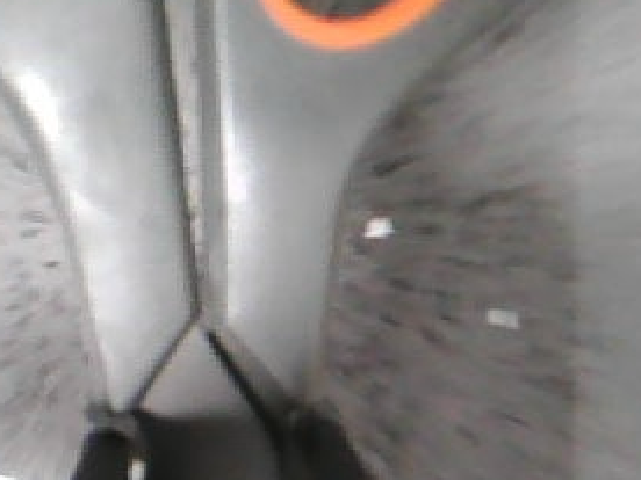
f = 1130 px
How far back from the lens is pixel <238, 469>?
A. 10.3 centimetres B. 15.7 centimetres
A.
depth from camera for pixel <233, 226>
A. 5.8 centimetres B. 10.0 centimetres C. 3.4 centimetres D. 17.1 centimetres
B.
From where this photo was taken, how far away is pixel <114, 249>?
A. 9.9 centimetres B. 7.1 centimetres C. 5.0 centimetres D. 14.0 centimetres
A.
Find the depth of pixel <519, 279>.
A. 18.4 centimetres B. 28.6 centimetres
A.
So how far away from us is pixel <12, 193> in this picture?
A. 10.3 centimetres B. 17.1 centimetres
B.
